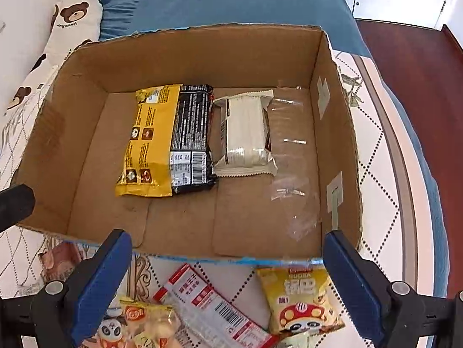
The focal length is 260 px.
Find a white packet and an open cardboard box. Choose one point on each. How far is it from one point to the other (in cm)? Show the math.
White packet: at (243, 133), depth ~ 30.0 cm
Open cardboard box: at (194, 54), depth ~ 31.7 cm
Gap across the image ~ 12.0 cm
Depth gap = 31.7 - 30.0 = 1.7 cm
Total distance = sqrt(gap across the image**2 + depth gap**2) = sqrt(12.0**2 + 1.7**2) = 12.1 cm
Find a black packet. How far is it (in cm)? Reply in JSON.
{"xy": [192, 139], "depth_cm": 30.5}
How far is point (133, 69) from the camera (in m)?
0.344
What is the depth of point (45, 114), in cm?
26.9
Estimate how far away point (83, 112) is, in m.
0.338
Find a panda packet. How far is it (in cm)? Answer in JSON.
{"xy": [113, 340], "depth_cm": 24.5}
